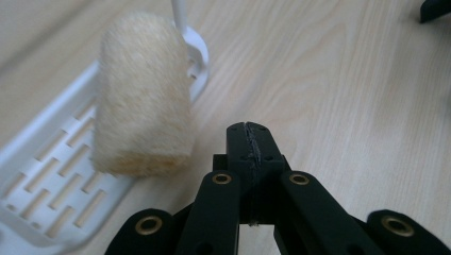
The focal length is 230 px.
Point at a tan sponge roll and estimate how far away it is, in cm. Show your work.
Position in the image: (143, 136)
Edge pixels: (99, 90), (188, 98)
Span in pixels = √((188 − 99)² + (98 − 90)²) = 89 px
Physical span ≈ 4.3 cm
Distance = focal length × physical span / span in pixels = 230 × 4.3 / 89 = 11.1 cm
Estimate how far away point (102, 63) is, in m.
0.115
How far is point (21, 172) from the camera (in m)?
0.135
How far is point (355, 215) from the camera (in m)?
0.143
